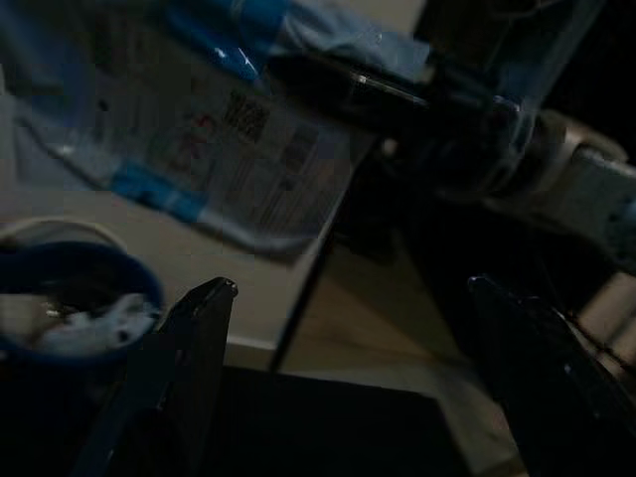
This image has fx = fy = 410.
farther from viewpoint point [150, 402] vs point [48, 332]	Point [48, 332].
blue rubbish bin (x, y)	[65, 274]
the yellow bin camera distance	Not in this picture.
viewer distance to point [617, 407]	65 mm.
